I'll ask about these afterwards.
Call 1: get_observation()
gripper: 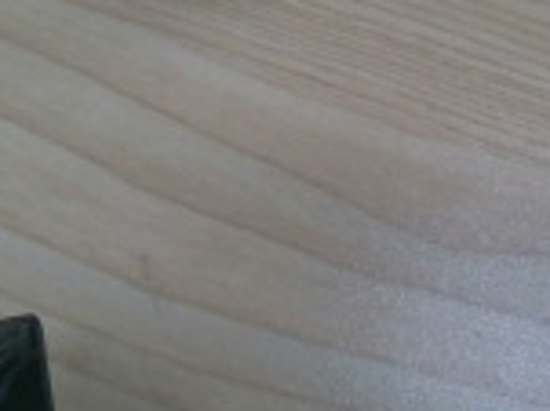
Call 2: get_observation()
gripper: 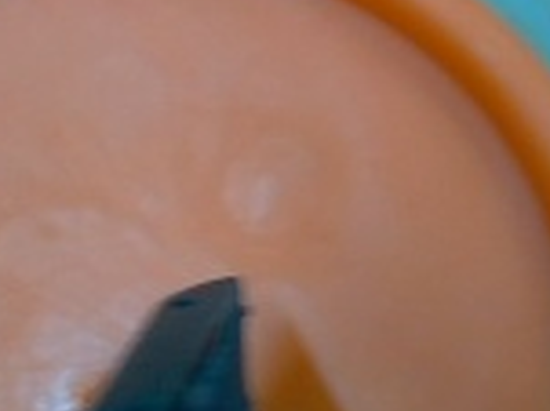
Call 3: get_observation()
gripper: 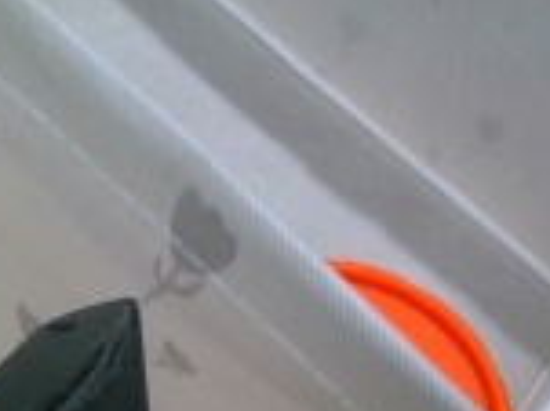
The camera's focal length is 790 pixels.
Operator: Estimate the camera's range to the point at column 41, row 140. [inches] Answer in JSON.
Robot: {"estimate_in": 7.7}
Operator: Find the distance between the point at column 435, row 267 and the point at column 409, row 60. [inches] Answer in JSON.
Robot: {"estimate_in": 4.8}
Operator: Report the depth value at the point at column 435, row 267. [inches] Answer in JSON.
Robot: {"estimate_in": 17.0}
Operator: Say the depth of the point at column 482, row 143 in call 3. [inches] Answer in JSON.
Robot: {"estimate_in": 17.5}
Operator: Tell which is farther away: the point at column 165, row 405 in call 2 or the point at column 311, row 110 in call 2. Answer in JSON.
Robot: {"estimate": "point at column 311, row 110 in call 2"}
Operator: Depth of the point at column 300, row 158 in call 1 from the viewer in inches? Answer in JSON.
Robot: {"estimate_in": 4.7}
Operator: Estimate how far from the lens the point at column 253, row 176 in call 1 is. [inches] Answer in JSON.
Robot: {"estimate_in": 4.6}
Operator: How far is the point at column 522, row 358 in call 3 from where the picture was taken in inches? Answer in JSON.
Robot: {"estimate_in": 16.0}
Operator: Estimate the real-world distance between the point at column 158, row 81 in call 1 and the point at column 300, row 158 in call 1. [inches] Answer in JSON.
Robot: {"estimate_in": 1.1}
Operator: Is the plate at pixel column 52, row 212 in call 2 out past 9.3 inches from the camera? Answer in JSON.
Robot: {"estimate": false}
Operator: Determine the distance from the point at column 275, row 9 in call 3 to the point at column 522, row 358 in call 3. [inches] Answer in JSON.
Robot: {"estimate_in": 10.3}
